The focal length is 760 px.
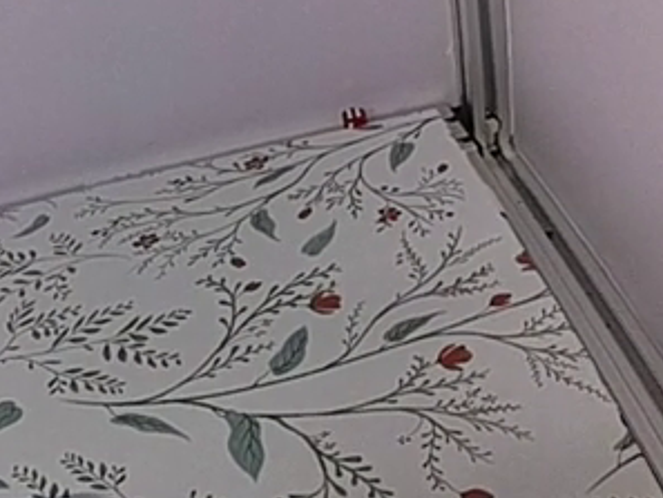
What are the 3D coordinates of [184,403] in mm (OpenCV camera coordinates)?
(-66, 70, 338)

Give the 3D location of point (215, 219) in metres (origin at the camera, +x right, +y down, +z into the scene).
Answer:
(-0.068, -0.017, 0.446)

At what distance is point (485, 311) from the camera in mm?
354

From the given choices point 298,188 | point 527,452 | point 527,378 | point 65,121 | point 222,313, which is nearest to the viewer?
point 527,452

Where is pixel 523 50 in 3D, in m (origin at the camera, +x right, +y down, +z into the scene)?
(0.124, -0.126, 0.467)

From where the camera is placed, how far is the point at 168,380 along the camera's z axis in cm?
35.0

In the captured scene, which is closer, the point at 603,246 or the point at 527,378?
the point at 527,378

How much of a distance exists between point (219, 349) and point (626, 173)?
0.22 meters

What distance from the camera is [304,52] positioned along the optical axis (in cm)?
50.0

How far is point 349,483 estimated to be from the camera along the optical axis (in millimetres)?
293

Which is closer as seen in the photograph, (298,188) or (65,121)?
(298,188)

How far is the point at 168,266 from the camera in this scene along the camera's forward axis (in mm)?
419

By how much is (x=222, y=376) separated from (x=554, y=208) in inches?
8.87

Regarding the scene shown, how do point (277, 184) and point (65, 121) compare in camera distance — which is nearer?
point (277, 184)

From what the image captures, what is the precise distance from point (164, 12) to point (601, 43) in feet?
0.89

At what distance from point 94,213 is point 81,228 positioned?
0.02 meters

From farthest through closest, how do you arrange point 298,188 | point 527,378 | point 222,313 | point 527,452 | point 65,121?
point 65,121 → point 298,188 → point 222,313 → point 527,378 → point 527,452

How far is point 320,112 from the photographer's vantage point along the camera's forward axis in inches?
20.76

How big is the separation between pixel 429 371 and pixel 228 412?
3.54 inches

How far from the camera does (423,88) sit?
531 millimetres

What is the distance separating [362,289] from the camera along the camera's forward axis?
38.1 cm

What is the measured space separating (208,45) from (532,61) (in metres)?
0.21

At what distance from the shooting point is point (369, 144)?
0.49m
